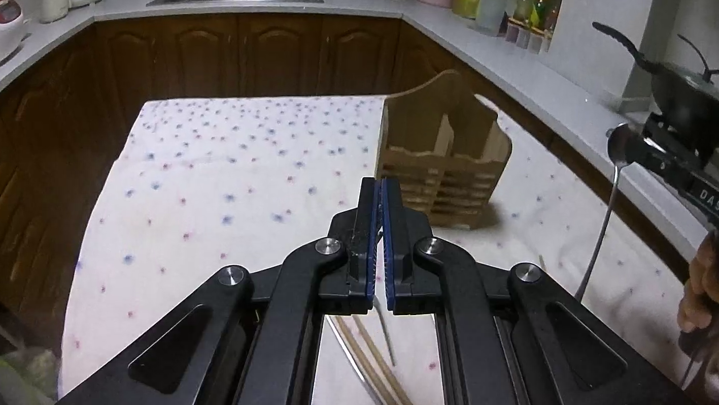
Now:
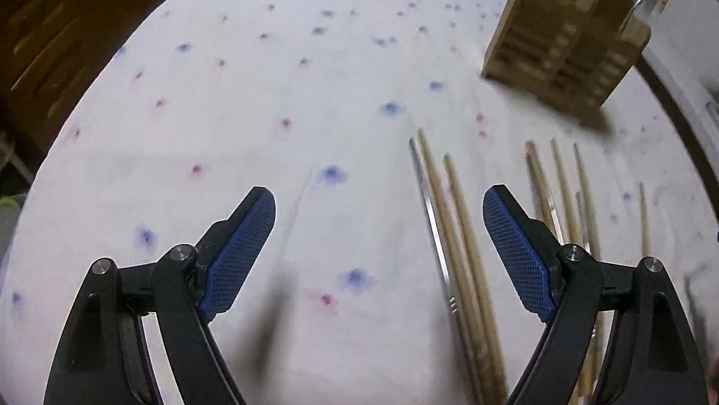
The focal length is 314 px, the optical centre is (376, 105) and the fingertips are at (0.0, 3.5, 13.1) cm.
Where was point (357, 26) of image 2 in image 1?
[256, 205]
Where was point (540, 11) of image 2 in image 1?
[403, 167]
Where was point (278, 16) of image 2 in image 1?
[191, 210]
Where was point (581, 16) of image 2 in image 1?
[440, 160]
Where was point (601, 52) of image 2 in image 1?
[468, 177]
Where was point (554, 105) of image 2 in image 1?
[440, 224]
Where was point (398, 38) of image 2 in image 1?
[292, 209]
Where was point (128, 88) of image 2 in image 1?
[99, 300]
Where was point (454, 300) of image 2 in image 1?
out of view
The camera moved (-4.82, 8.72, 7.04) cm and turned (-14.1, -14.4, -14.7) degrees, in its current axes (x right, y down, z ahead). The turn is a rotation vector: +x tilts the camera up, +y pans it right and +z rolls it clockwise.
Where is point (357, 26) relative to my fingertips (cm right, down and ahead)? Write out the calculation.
Same point in image 1: (256, 205)
Lens distortion: too large to triangulate
Estimated depth ~ 33.2 cm
Right of the camera ~ -2.1 cm
Down from the camera ~ -8.6 cm
From the fingertips = (right, down, depth) - fingertips = (-2.1, -8.6, 33.2) - (0.0, 3.5, 13.1) = (-2.1, -12.1, 20.1) cm
If I closed now, would that point be between the fingertips? no
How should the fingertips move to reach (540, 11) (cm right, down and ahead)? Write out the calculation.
Same point in image 1: (403, 167)
Lens distortion: too large to triangulate
Estimated depth ~ 25.0 cm
Right of the camera ~ 15.1 cm
Down from the camera ~ -8.6 cm
From the fingertips = (right, down, depth) - fingertips = (15.1, -8.6, 25.0) - (0.0, 3.5, 13.1) = (15.1, -12.1, 11.9) cm
If I closed now, would that point be between the fingertips? no
